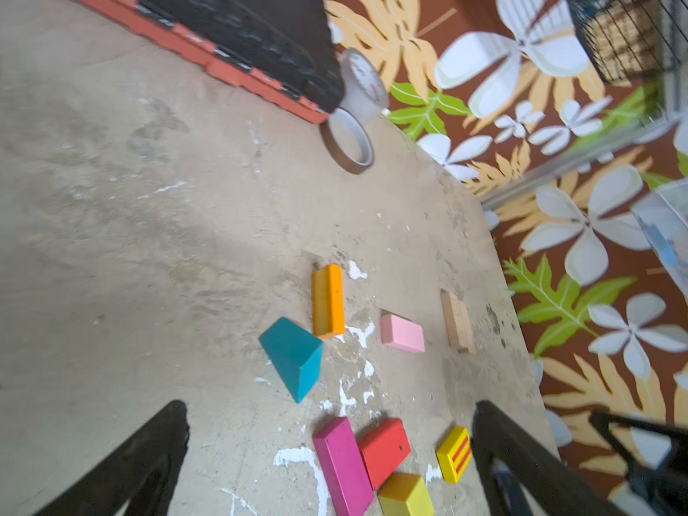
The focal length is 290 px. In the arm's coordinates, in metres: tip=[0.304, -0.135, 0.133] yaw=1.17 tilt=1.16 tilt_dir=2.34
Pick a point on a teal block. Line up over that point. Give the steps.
Teal block: pixel (293, 348)
Going straight down, the gripper lands at: (190, 431)
Error right in the image ≈ 0.056 m
Error up in the image ≈ 0.050 m
Image right, in the arm's axes = (cos(yaw), sin(yaw)) = (cos(1.17), sin(1.17)) = (0.390, 0.921)
Image up, in the arm's axes = (-sin(yaw), cos(yaw)) = (-0.921, 0.390)
Move = error right * image right + error up * image up = 0.056 * (0.390, 0.921) + 0.050 * (-0.921, 0.390) = (-0.024, 0.071) m
Target = tip + move = (0.304, -0.135) + (-0.024, 0.071) = (0.280, -0.064) m
Length of the move = sqrt((-0.024)^2 + 0.071^2) = 0.075 m
Lined up to begin with (within 0.02 m)? 0.075 >= 0.02, so no
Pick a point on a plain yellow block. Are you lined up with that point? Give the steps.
Plain yellow block: pixel (330, 319)
Going straight down, the gripper lands at: (190, 431)
Error right in the image ≈ 0.088 m
Error up in the image ≈ 0.076 m
Image right, in the arm's axes = (cos(yaw), sin(yaw)) = (cos(1.17), sin(1.17)) = (0.390, 0.921)
Image up, in the arm's axes = (-sin(yaw), cos(yaw)) = (-0.921, 0.390)
Move = error right * image right + error up * image up = 0.088 * (0.390, 0.921) + 0.076 * (-0.921, 0.390) = (-0.036, 0.111) m
Target = tip + move = (0.304, -0.135) + (-0.036, 0.111) = (0.268, -0.024) m
Length of the move = sqrt((-0.036)^2 + 0.111^2) = 0.117 m
Lined up (within 0.02 m)? 0.117 >= 0.02, so no
